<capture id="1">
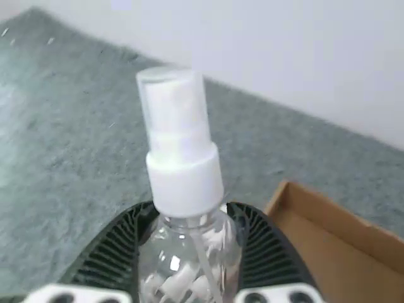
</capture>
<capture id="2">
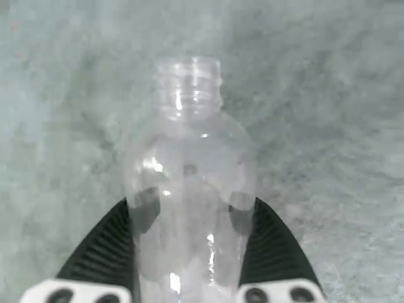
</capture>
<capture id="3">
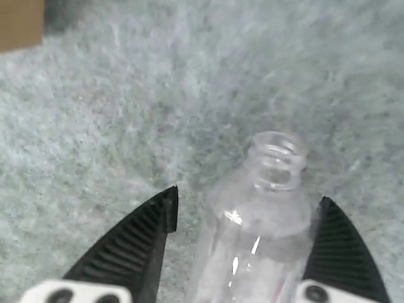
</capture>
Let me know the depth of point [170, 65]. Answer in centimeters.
10.9 cm

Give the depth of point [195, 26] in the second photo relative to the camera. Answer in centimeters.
11.4 cm

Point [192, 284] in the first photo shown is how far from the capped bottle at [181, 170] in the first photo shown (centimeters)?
4.2 cm

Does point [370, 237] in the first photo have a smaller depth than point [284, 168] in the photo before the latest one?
no

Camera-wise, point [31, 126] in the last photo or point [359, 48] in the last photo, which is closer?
point [359, 48] in the last photo

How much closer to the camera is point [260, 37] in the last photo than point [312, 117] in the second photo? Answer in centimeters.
2.4 cm

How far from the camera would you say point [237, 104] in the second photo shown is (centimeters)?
12.6 cm

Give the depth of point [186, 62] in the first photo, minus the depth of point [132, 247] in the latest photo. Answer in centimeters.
50.1 cm

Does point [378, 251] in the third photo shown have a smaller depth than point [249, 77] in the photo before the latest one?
no

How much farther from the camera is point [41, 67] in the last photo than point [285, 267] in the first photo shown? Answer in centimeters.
2.9 cm

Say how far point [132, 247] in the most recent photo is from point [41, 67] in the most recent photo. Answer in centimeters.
7.9 cm

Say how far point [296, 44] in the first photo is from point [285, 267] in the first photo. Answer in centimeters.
43.7 cm

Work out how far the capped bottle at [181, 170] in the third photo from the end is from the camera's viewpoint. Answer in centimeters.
9.7 cm

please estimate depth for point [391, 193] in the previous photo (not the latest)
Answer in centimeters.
14.0 cm

